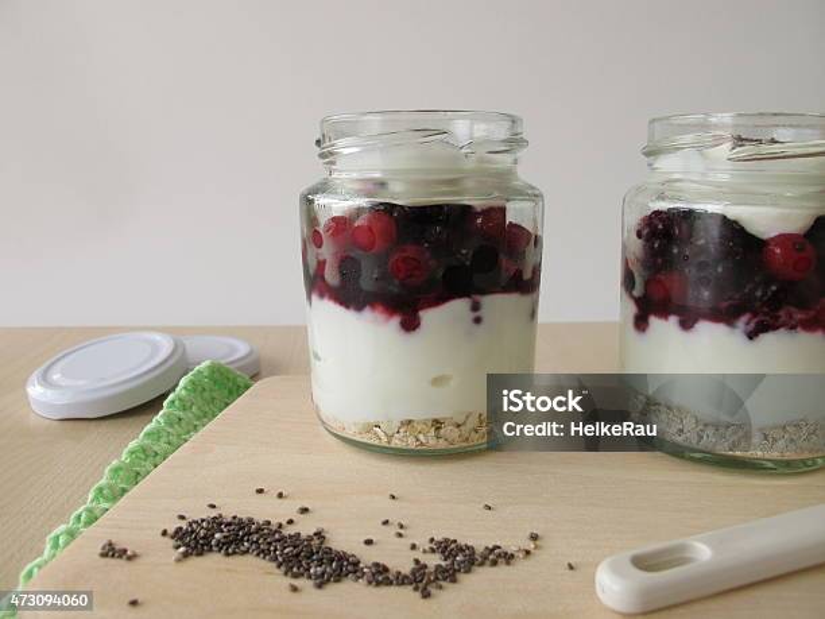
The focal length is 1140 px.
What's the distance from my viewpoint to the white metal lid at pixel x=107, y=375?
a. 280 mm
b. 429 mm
b.
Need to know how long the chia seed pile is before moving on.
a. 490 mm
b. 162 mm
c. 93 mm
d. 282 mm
c.
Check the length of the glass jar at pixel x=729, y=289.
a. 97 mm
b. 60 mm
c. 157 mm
a.
